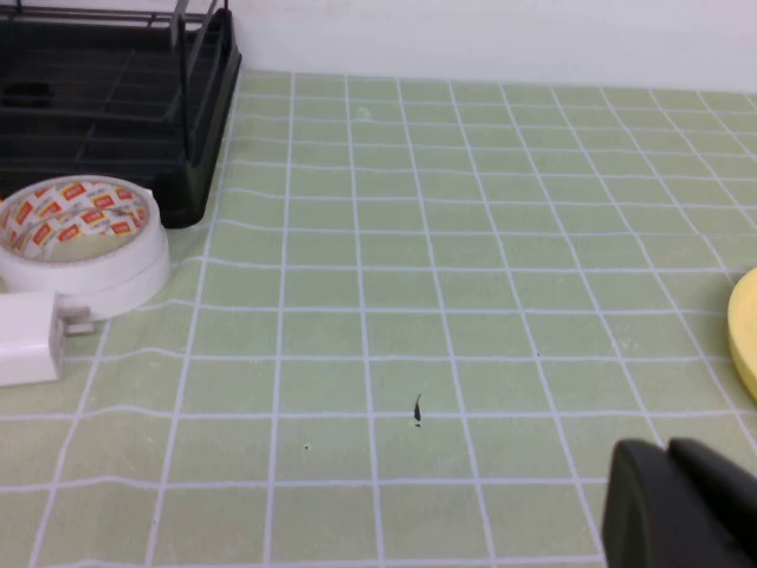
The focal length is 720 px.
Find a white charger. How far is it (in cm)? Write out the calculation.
Pixel: (31, 339)
Edges: (46, 292), (46, 381)
Size in the image = 381 - 292 = 89 px
True size ~ 4.3 cm
Depth = focal length * true size / size in the image = 720 * 4.3 / 89 = 34.8 cm
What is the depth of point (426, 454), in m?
0.34
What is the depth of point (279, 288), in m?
0.41
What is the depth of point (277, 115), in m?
0.55
